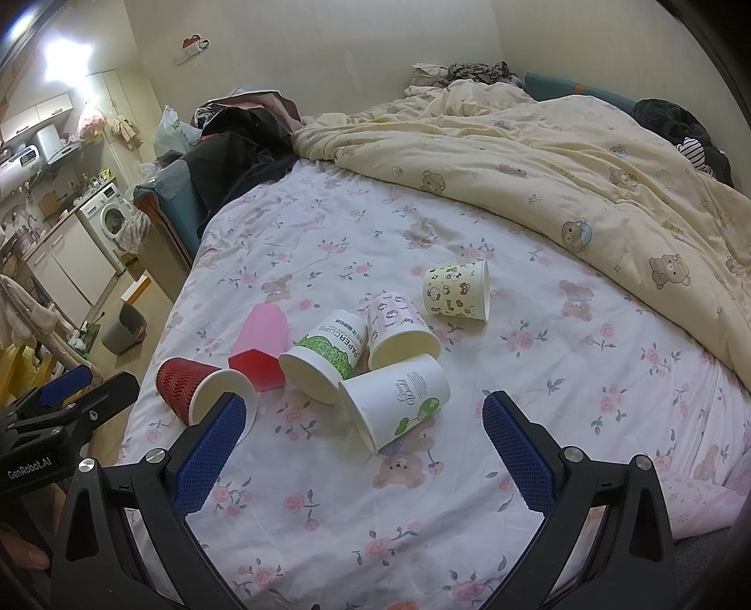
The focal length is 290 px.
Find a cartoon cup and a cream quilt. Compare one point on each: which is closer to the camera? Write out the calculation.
Cartoon cup: pixel (457, 291), depth ≈ 29.8 cm
Cream quilt: pixel (569, 168), depth ≈ 40.8 cm
Comparison: 29.8 < 40.8
Closer: cartoon cup
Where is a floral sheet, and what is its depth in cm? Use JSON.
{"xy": [306, 520], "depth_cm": 20.6}
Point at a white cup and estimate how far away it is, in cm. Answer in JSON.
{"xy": [387, 401], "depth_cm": 21.6}
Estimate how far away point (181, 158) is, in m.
0.575
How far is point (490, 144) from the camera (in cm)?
50.4
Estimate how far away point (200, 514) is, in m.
0.205
